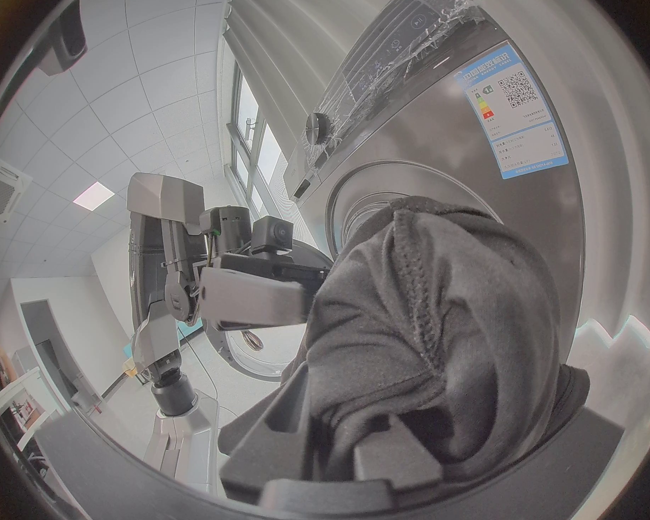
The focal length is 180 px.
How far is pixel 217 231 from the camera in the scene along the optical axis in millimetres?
183

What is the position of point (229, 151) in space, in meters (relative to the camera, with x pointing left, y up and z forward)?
(1.898, 2.152, 3.109)

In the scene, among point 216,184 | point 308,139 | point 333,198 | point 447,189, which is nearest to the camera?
point 447,189

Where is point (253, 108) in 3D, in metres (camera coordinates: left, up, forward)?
(0.817, 1.722, 1.664)

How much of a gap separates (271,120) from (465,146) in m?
1.407

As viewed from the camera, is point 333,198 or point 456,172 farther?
point 333,198

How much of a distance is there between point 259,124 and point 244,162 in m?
0.959

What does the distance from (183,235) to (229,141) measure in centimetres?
371.1

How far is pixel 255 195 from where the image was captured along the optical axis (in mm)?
3432

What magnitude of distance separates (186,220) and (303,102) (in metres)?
0.986

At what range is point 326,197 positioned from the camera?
0.400m

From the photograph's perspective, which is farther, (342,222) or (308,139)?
(342,222)

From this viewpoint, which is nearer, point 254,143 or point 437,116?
point 437,116

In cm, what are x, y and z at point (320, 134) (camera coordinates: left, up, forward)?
(0.8, 21.5, 28.0)

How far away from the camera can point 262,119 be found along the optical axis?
65.86 inches

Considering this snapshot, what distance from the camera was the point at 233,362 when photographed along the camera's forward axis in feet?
1.598

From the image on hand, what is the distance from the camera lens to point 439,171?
0.175 metres

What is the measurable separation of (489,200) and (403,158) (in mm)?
113

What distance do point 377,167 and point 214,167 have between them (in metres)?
4.283

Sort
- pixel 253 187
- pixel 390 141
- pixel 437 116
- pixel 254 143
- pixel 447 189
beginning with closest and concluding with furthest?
1. pixel 437 116
2. pixel 447 189
3. pixel 390 141
4. pixel 254 143
5. pixel 253 187

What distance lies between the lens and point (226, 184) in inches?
148.29

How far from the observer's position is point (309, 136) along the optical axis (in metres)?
0.310

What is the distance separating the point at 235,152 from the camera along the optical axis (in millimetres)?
3030
